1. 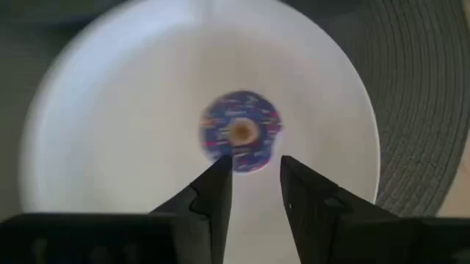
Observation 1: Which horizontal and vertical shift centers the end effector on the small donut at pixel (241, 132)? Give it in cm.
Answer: 0.7cm to the left, then 0.3cm up
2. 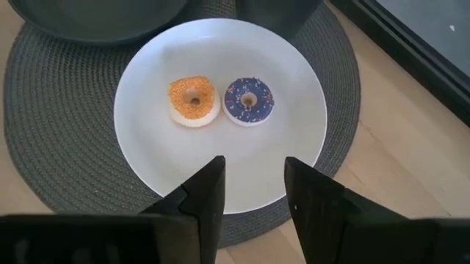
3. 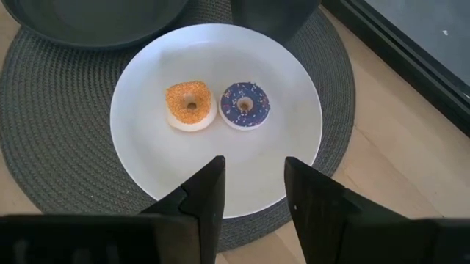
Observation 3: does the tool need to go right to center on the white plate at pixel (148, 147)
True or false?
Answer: False
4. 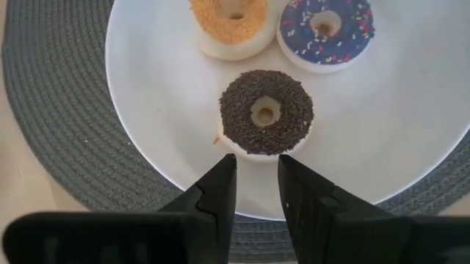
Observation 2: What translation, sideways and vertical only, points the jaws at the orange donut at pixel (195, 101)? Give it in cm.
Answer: 4.8cm to the left, then 0.5cm up
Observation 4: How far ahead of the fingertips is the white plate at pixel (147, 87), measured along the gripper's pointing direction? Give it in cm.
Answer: 4.7cm
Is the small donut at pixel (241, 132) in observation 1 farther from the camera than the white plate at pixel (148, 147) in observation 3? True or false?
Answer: False
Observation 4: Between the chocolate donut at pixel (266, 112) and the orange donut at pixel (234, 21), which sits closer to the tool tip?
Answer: The chocolate donut
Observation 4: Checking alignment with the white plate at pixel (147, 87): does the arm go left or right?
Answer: Left
